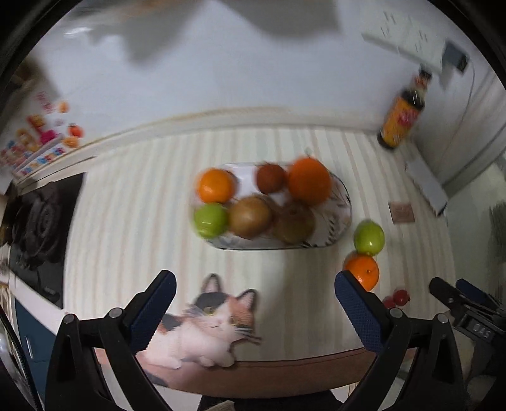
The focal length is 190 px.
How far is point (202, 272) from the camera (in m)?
0.302
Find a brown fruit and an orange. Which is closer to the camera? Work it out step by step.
Brown fruit: at (250, 216), depth ≈ 26.3 cm
Orange: at (217, 184), depth ≈ 29.3 cm
Depths: 26.3 < 29.3
Closer to the camera: brown fruit
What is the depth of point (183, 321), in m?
0.272
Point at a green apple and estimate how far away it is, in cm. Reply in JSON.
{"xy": [369, 236], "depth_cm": 27.4}
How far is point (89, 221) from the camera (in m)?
0.344
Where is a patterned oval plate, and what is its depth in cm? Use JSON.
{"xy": [332, 216], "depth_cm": 32.0}
